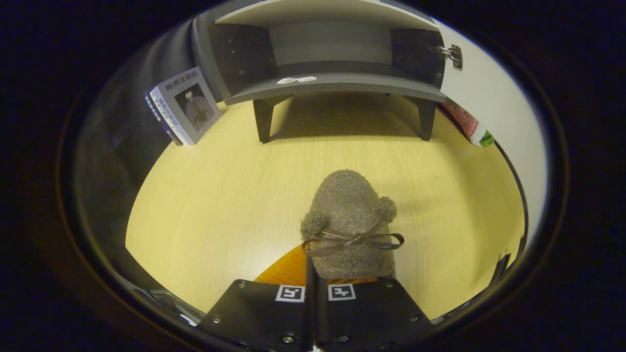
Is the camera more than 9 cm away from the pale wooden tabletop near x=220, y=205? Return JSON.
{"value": true}
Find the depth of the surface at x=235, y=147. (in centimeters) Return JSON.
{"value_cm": 29.0}
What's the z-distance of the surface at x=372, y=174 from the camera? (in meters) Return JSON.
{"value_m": 0.224}
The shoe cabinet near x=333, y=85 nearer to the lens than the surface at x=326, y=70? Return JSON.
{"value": true}
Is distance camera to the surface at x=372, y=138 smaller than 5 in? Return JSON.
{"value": false}
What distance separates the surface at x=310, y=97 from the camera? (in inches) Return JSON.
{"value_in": 16.2}
